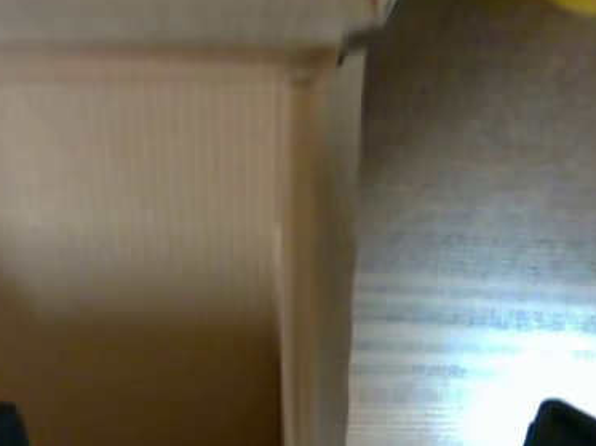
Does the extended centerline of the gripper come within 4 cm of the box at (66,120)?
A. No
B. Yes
A. No

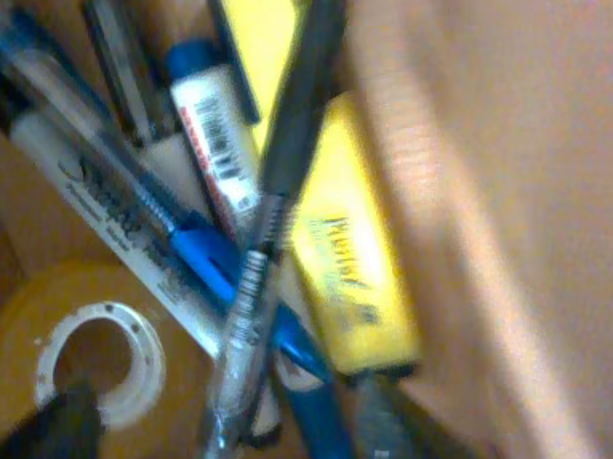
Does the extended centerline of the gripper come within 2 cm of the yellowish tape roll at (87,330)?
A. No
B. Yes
A. No

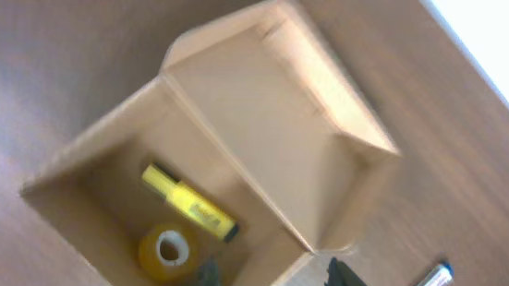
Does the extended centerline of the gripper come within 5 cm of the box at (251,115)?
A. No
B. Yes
B. Yes

